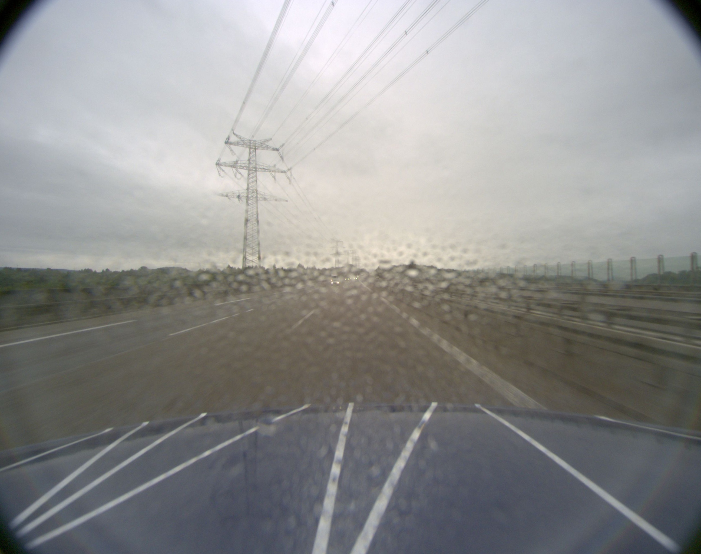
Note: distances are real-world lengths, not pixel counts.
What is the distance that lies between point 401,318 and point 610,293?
1021 inches

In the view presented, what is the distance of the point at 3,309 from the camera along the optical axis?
424 inches

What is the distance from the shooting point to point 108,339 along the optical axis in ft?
25.5

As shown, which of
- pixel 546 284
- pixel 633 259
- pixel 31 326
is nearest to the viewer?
pixel 31 326

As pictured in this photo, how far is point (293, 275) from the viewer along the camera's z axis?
6719 centimetres

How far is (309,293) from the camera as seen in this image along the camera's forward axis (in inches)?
1110

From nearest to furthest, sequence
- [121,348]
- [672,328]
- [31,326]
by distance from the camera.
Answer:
[672,328], [121,348], [31,326]

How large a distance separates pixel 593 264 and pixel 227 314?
35.1 meters

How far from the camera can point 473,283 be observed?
49914mm

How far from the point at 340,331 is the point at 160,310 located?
1404 cm

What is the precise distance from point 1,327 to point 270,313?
33.4ft

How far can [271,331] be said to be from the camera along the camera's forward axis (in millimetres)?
8075

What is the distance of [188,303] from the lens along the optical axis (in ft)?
64.3

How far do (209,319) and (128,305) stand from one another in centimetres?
1019

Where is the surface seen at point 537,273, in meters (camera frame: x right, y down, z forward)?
(25.92, -0.89, 34.35)

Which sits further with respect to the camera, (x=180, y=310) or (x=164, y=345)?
(x=180, y=310)

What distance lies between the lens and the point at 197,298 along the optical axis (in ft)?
75.4

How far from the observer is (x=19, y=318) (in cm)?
1077

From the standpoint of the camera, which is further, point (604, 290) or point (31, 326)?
point (604, 290)

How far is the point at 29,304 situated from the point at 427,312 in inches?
731

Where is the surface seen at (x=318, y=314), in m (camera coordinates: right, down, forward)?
(-1.59, 1.63, 11.61)

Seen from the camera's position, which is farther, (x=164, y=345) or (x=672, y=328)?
(x=164, y=345)

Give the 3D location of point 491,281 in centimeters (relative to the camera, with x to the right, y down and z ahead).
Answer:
(2590, 25, 4560)
